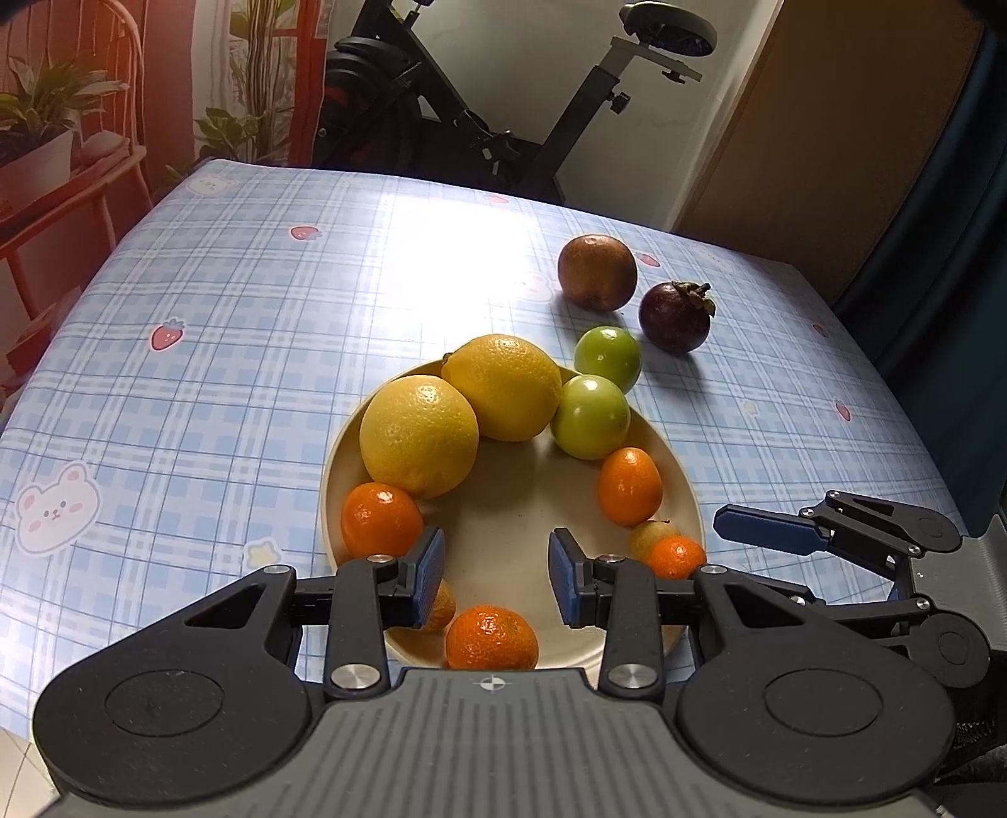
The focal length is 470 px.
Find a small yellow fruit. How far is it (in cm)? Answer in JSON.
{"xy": [417, 427], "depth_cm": 19.7}
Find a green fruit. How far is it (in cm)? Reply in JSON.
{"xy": [606, 350], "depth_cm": 29.1}
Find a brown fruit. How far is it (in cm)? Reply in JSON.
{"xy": [596, 268], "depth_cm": 34.1}
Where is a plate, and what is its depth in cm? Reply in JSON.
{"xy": [519, 493], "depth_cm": 25.0}
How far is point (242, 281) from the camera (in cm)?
30.9
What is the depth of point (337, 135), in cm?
101.6
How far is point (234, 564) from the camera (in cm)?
19.3
